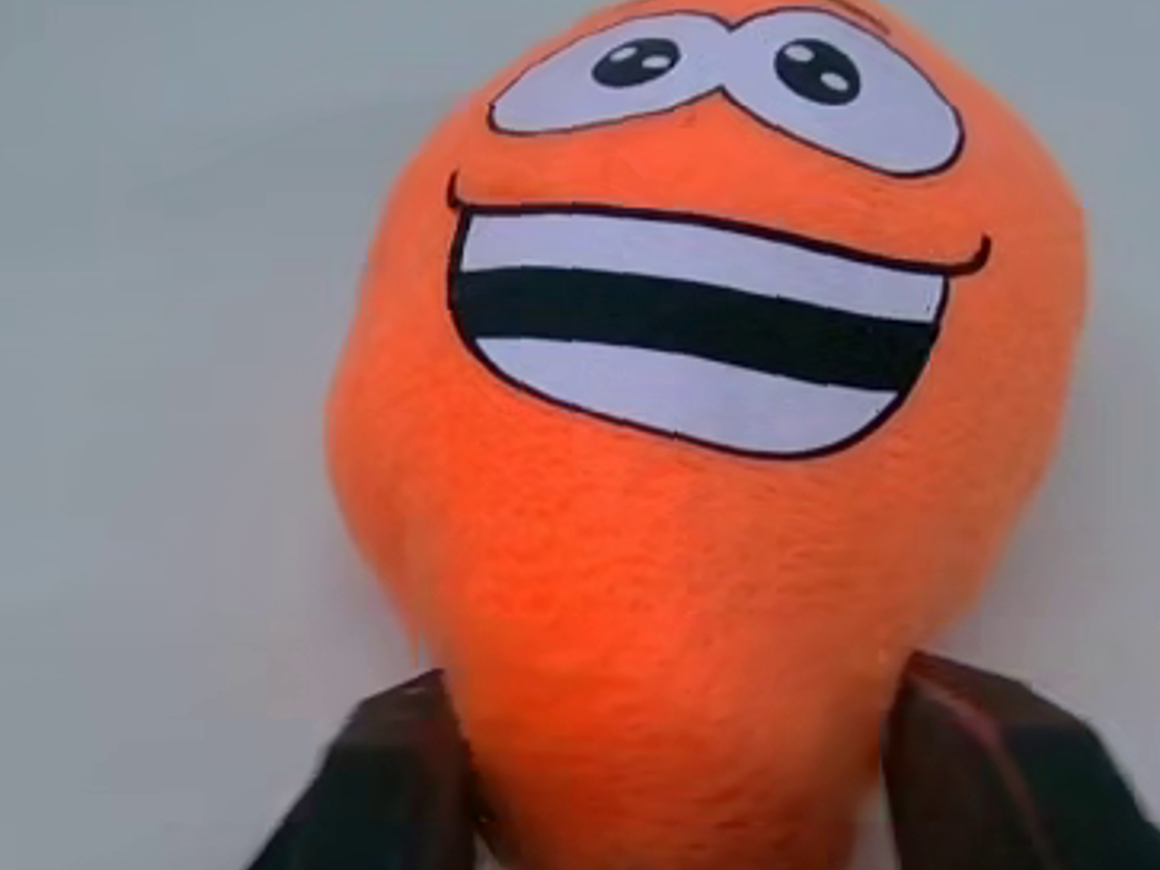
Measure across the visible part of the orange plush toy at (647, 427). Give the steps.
Physical size: about 5.6 cm
Edge pixels: (366, 285), (973, 592)
Apparent size = sqrt((973 - 366)^2 + (592 - 285)^2) = 680 px
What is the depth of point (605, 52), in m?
0.11
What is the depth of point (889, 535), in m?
0.09
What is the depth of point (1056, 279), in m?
0.11
